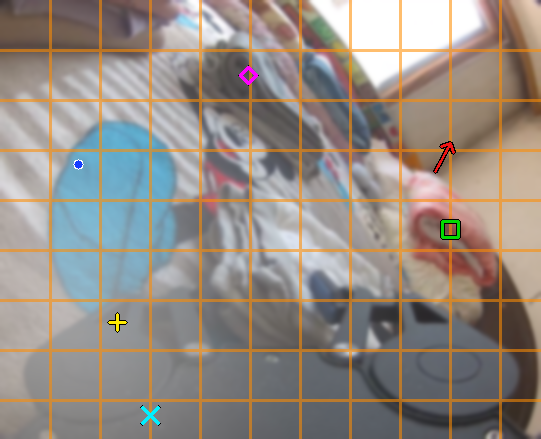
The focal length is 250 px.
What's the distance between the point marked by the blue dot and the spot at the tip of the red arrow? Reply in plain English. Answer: My estimate is 224.6 cm.
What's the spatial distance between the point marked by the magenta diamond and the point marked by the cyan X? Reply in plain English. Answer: About 33.7 cm.
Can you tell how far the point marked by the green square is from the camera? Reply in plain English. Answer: Its depth is about 87.4 cm.
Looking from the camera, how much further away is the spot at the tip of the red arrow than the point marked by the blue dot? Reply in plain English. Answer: The spot at the tip of the red arrow is farther by 151.1 cm.
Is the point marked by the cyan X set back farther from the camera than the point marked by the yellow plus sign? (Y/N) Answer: N
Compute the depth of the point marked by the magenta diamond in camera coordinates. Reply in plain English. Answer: Maybe 28.8 cm.
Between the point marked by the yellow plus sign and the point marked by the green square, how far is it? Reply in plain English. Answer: Straight line: 114.2 cm.
